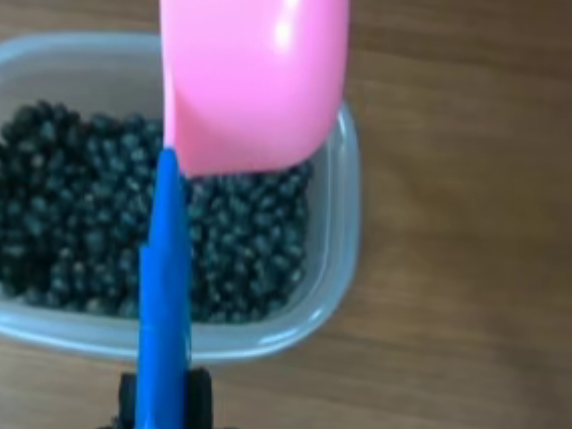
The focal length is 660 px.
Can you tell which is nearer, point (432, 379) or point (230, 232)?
point (230, 232)

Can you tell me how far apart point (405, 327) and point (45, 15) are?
0.775 ft

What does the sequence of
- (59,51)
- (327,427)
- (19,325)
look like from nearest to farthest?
(19,325) < (59,51) < (327,427)

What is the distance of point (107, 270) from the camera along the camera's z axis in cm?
26.8

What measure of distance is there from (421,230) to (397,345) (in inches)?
2.17

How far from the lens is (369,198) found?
32.2 cm

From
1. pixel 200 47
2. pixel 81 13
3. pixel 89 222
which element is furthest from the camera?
pixel 81 13

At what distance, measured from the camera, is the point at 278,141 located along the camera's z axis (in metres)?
0.130

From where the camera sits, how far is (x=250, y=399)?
0.291 metres

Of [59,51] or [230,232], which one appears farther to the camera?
[230,232]

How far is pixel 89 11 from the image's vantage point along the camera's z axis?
32.8cm

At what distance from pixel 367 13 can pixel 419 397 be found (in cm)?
19.0

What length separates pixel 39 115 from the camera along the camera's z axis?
26.7 centimetres

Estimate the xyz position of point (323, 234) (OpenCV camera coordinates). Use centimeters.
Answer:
(1.3, 0.8, 25.2)

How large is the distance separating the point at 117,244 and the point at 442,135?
0.546 ft

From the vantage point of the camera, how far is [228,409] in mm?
289

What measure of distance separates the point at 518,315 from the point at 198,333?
0.161 m

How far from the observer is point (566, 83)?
13.76 inches

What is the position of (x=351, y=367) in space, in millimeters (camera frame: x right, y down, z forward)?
(28, 69, 301)

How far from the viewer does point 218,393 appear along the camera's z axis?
0.290m

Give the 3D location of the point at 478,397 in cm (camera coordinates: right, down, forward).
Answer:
(8.3, 8.1, 30.5)

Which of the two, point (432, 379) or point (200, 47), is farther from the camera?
point (432, 379)

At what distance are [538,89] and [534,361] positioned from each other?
132 mm
